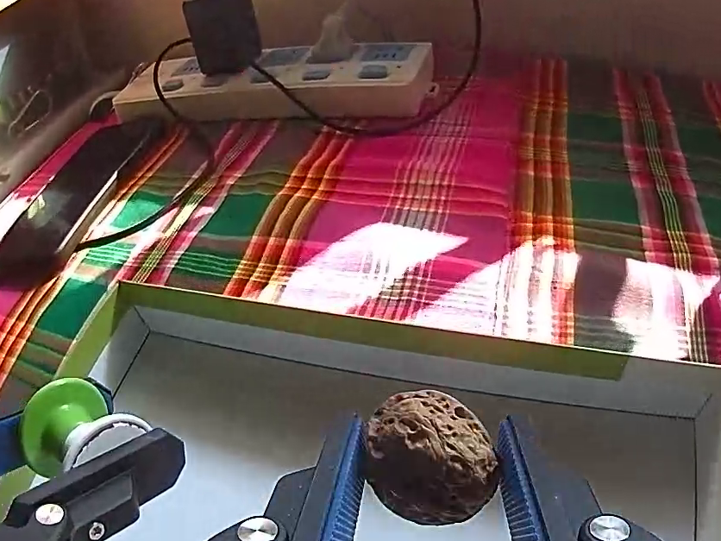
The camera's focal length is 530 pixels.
Question: Measured from the camera's view, what's the offset of the walnut at (431, 458) from the spool at (67, 404) in left/right, up/down and forward/back?
Answer: Right 105 mm, down 1 mm, back 24 mm.

Question: To put the spool at the plaid cloth at (570, 205), which way in the frame must it move? Answer with up or down.
Answer: Up.

Question: In terms of distance from the camera, is the white power strip closer or farther than the spool?
Answer: Farther.

Question: would the plaid cloth at (570, 205) travel farther from the camera or closer to it on its way to the walnut?
Answer: Closer.

Question: In which horizontal direction must the plaid cloth at (570, 205) be translated to be centred in the frame?
Answer: Left.

Question: The walnut narrower than 16 mm? Return a boolean.
Answer: False

